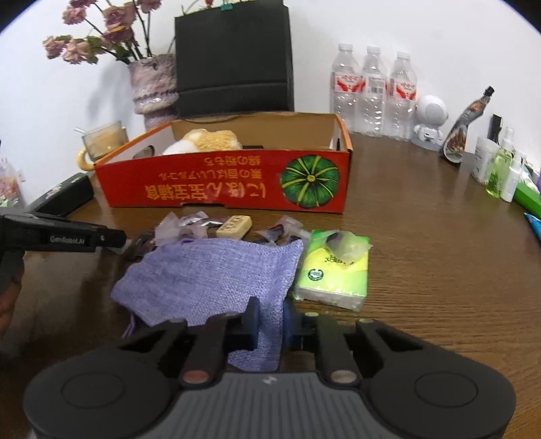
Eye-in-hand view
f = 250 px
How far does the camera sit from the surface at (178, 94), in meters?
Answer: About 0.481m
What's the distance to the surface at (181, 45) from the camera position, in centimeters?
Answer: About 40.4cm
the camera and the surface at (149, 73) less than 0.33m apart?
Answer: No
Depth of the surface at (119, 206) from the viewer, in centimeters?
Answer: About 31.4cm
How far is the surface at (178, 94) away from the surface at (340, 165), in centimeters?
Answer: About 46.5cm
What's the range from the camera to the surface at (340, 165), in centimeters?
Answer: About 22.8cm
